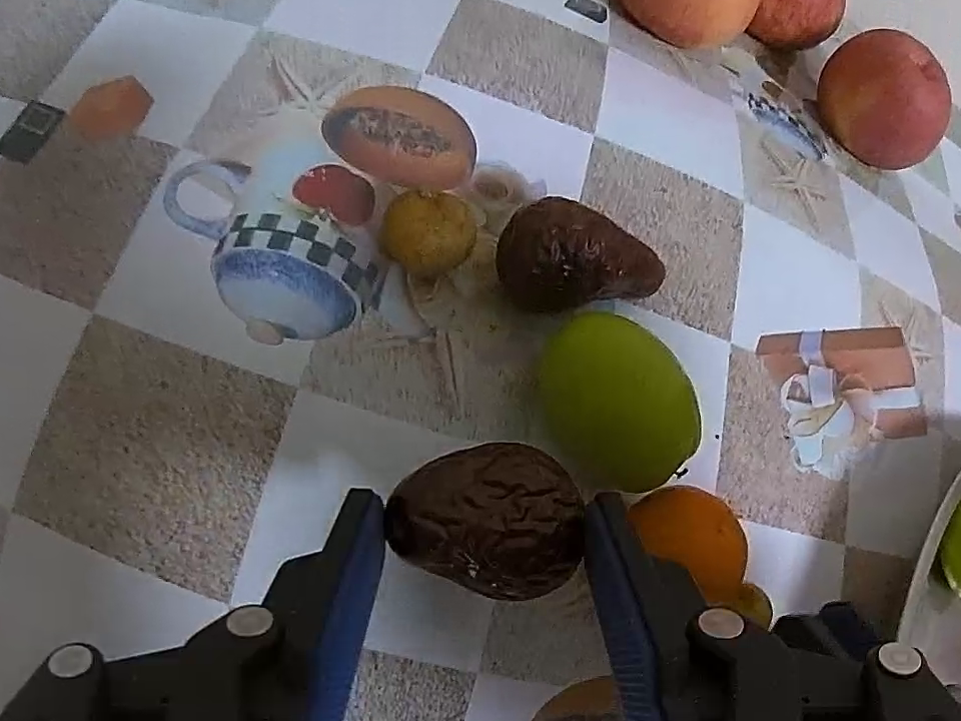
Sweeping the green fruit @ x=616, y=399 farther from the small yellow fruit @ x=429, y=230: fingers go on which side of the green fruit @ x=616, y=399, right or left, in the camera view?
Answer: left
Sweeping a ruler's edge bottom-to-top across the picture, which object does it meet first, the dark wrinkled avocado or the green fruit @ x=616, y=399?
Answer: the dark wrinkled avocado
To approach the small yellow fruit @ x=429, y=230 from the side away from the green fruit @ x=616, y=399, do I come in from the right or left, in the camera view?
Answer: left
